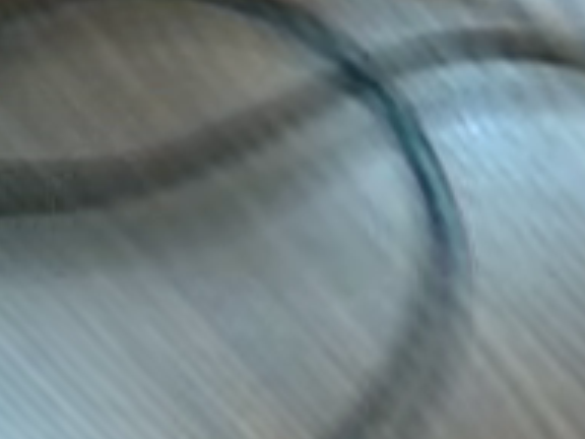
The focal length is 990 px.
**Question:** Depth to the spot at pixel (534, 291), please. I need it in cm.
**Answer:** It's roughly 20.7 cm from the lens.

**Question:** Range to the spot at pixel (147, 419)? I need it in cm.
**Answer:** That's 20.7 cm.

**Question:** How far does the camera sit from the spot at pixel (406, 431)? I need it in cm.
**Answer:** About 21.4 cm from the camera.

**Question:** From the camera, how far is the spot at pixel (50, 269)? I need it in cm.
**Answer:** Maybe 19.6 cm.

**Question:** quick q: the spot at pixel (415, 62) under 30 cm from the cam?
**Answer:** Yes

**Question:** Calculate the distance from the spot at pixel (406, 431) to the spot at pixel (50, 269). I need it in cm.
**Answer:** They're about 8.3 cm apart.

